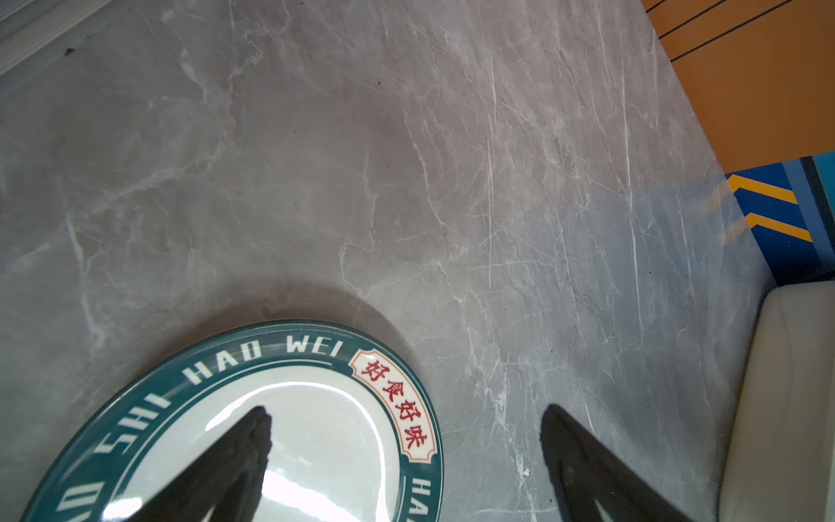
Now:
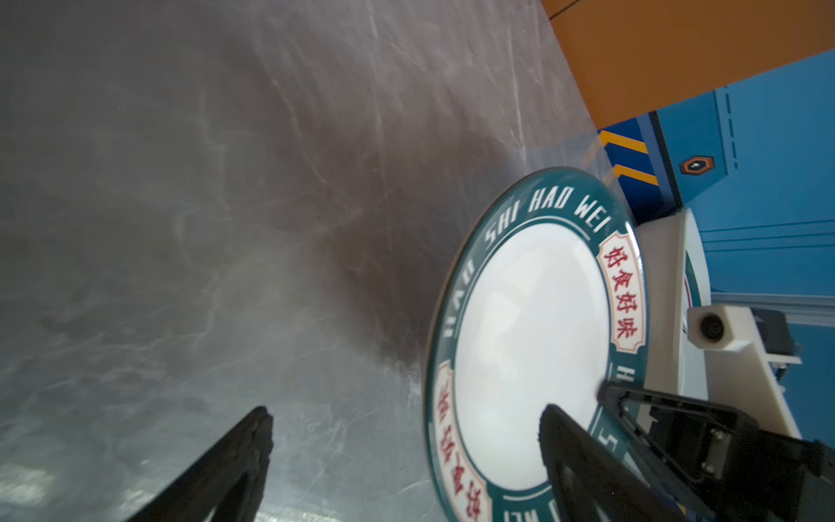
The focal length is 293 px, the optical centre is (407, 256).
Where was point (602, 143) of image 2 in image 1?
[730, 189]
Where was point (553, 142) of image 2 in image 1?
[666, 189]
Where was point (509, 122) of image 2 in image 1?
[616, 169]
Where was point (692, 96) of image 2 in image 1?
out of view
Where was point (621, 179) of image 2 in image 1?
[756, 230]
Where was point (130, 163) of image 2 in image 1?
[321, 206]
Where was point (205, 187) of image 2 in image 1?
[362, 225]
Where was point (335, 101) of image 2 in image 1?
[458, 156]
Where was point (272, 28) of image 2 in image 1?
[418, 103]
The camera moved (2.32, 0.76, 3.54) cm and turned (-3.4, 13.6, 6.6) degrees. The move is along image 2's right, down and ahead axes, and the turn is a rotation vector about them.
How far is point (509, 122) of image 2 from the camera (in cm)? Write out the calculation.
In image 1: (616, 169)
Lens distortion: small, but non-square pixels can throw off triangulation
Estimated depth ≈ 33.1 cm
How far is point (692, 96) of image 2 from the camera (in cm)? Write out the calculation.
In image 1: out of view, so can't triangulate
Estimated depth ≈ 43.1 cm
